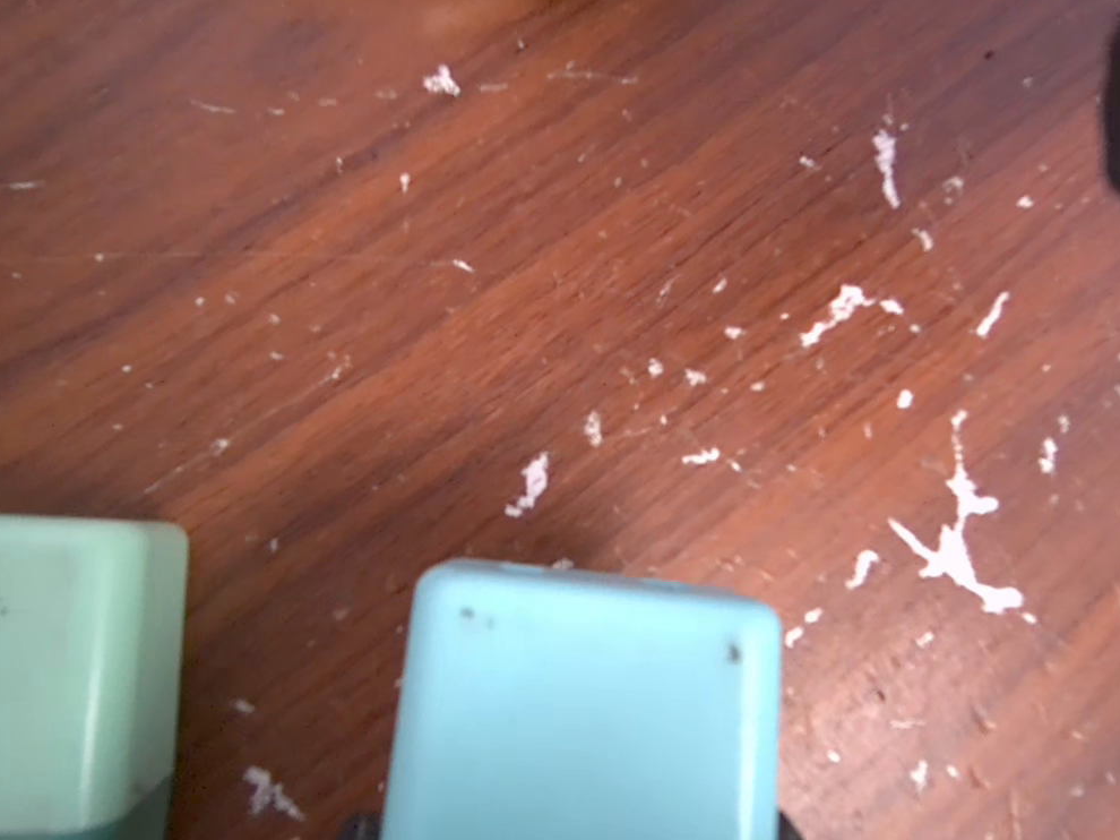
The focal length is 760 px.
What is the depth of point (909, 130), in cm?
14.1
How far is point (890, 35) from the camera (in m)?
0.143
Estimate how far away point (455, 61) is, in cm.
12.7
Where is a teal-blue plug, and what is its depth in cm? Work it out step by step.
Position in the image: (576, 711)
Endpoints: (388, 785), (776, 785)
Span in pixels = 776 - 388 = 388 px
True span ~ 3.9 cm
Depth = focal length * true span / span in pixels = 760 * 3.9 / 388 = 7.6 cm
